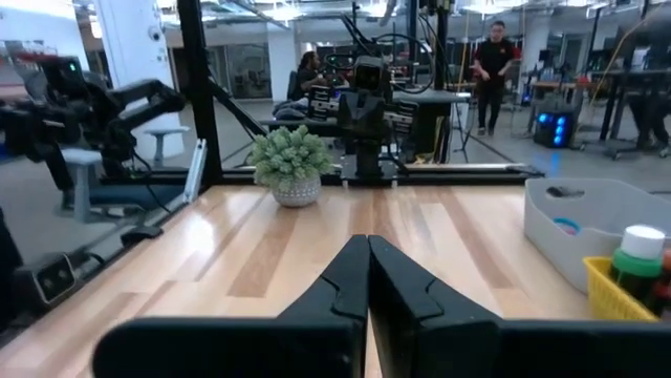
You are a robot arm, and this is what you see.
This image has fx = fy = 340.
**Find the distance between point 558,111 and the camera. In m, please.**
Around 4.207 m

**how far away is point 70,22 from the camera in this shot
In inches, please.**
Around 146.9 in

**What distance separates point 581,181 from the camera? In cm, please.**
Around 51.9 cm

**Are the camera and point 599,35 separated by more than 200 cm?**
Yes

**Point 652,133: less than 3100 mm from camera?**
No

